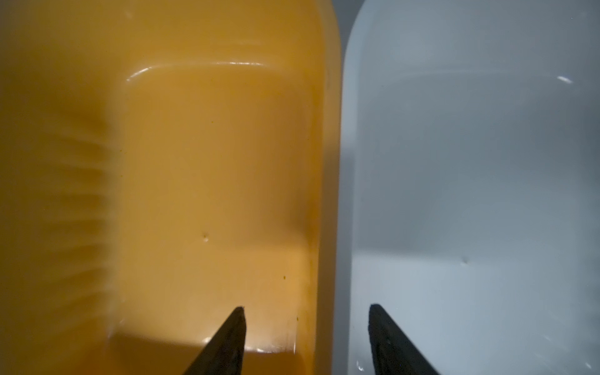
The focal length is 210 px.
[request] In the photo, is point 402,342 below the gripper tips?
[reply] Yes.
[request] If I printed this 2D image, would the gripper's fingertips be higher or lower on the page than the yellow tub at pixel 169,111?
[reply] The gripper's fingertips are lower in the 2D image.
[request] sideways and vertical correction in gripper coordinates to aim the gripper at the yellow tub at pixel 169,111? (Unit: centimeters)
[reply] You'd move 8.9 cm left and 7.1 cm up.
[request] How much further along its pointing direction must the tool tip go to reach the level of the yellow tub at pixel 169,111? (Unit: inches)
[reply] Something like 3.5 in.
